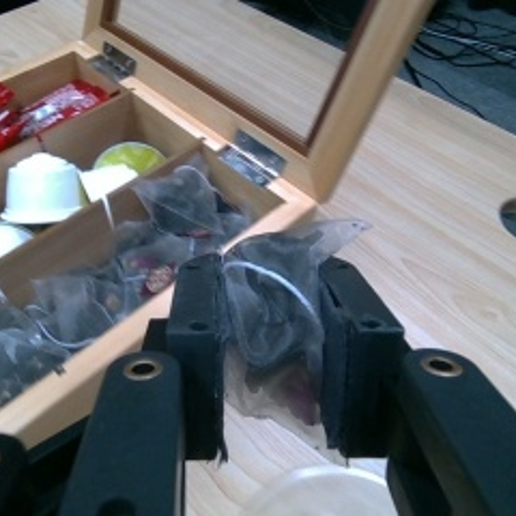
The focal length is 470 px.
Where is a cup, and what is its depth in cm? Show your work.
Location: (41, 181)
Opposite edges: (7, 188), (78, 188)
Size in pixels = 78 - 7 = 71 px
True size ≈ 3.8 cm
Distance from the camera = focal length * true size / size in pixels = 470 * 3.8 / 71 = 25.2 cm
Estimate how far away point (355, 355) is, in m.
0.074
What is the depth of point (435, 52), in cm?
166.5
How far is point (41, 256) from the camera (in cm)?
23.7
